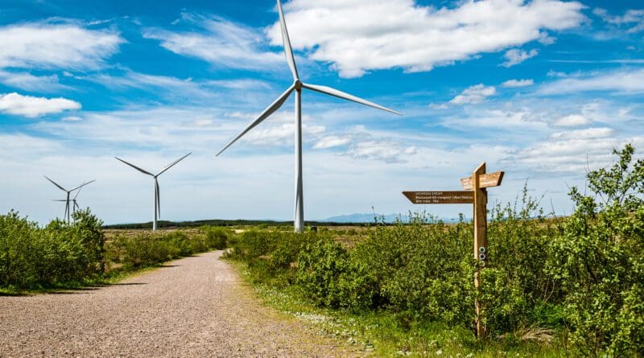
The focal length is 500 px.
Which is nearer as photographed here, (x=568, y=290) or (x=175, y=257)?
(x=568, y=290)

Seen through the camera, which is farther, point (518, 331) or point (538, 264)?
point (538, 264)

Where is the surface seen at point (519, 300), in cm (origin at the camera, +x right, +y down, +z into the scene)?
(416, 256, 1059)

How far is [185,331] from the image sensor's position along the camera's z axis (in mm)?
13852

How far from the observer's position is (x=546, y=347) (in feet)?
34.8

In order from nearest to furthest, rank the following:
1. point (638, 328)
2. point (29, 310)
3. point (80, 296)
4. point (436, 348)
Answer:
point (638, 328) < point (436, 348) < point (29, 310) < point (80, 296)

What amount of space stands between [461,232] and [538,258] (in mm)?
2472

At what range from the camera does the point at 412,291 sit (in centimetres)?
1427

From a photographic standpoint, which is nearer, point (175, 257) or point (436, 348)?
point (436, 348)

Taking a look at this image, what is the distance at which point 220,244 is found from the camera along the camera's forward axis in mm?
77812

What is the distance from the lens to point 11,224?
89.5ft

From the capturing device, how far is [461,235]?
15.8m

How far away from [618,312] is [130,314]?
14.5m

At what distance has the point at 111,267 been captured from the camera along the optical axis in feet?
132

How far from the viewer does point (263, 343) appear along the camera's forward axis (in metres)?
12.2

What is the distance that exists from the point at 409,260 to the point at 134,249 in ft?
106

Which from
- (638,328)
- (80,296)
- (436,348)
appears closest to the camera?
(638,328)

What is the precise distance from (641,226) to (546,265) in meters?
1.77

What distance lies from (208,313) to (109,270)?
2232 centimetres

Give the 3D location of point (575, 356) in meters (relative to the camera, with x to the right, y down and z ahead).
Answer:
(4.85, 3.40, 9.59)

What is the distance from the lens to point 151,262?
44.0 metres

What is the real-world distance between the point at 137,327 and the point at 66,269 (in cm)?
1575

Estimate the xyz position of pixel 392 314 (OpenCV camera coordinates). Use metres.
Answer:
(2.07, 4.00, 14.78)
